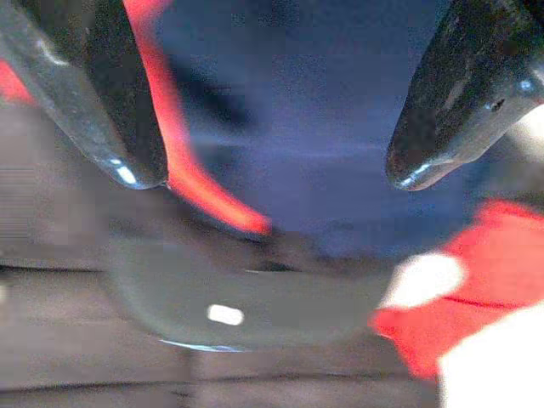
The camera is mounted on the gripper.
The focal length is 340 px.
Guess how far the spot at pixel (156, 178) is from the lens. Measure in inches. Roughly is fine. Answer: approx. 4 in
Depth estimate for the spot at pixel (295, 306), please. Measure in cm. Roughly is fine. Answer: approx. 44 cm
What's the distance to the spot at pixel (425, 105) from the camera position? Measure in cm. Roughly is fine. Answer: approx. 8 cm
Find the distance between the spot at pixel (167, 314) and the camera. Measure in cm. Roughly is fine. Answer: approx. 40 cm
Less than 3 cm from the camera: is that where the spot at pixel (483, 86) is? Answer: no
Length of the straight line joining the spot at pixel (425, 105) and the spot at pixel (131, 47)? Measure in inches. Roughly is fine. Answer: approx. 3 in
